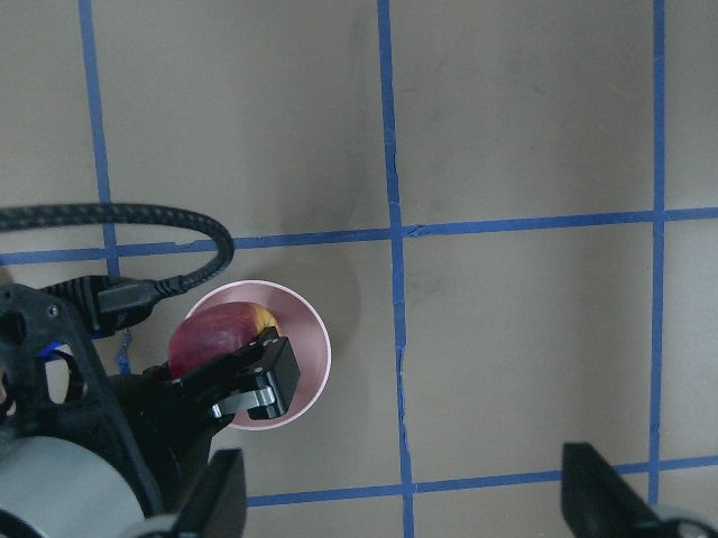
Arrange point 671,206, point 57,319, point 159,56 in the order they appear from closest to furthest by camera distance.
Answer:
1. point 57,319
2. point 159,56
3. point 671,206

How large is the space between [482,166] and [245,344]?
25.9 cm

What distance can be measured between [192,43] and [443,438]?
0.406 m

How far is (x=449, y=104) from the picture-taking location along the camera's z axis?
442 millimetres

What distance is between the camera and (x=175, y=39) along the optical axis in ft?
1.391

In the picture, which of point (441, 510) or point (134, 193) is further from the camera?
point (441, 510)

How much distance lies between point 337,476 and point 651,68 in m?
0.455

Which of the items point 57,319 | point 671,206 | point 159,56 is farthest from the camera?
point 671,206

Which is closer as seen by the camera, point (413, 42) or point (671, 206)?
point (413, 42)

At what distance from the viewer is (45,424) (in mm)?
201

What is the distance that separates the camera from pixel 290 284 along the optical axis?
0.454 meters

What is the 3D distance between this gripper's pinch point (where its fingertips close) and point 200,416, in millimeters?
129

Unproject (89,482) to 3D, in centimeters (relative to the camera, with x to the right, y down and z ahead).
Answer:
(-9.6, 7.5, 18.5)

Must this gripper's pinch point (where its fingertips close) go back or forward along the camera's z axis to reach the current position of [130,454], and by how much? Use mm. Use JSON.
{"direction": "forward", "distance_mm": 43}

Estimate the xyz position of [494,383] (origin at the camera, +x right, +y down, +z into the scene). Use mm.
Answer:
(122, 103, 474)

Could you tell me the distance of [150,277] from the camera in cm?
44.7

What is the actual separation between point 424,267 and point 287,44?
0.720 feet

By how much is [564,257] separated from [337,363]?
0.734ft

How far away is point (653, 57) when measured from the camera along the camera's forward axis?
17.55 inches

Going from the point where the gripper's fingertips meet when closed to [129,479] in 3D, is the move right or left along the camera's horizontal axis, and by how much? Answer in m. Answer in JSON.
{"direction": "left", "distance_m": 0.102}

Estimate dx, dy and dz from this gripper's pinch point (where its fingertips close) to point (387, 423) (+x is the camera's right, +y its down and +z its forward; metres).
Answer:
(0.012, 0.081, 0.313)

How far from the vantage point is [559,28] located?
0.439 m

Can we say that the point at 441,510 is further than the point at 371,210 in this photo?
Yes

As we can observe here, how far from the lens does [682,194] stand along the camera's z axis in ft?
1.515

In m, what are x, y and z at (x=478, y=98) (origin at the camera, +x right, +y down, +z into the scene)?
(0.100, -0.147, 0.442)

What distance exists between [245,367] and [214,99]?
0.828 feet

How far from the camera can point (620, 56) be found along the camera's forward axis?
44.4 centimetres
